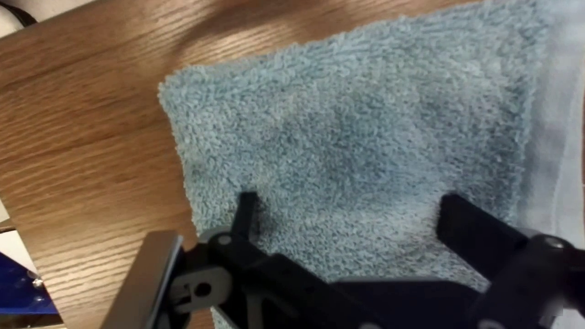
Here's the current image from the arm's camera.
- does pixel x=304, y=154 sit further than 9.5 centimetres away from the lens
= Yes.
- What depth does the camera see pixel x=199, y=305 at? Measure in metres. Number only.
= 0.114
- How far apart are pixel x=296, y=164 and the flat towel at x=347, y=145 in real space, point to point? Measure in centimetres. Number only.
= 2.5
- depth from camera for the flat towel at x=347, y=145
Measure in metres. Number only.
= 0.153
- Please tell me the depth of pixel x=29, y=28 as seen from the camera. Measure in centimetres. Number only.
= 15.7
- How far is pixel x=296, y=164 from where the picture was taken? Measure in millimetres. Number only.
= 158
